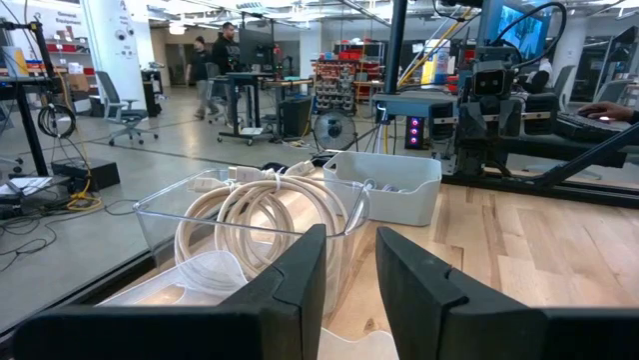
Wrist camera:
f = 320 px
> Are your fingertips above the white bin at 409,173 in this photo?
No
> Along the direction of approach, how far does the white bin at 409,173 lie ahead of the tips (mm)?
367 mm
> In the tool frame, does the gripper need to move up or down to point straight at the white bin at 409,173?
Down
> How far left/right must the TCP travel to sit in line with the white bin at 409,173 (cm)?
Right 12 cm
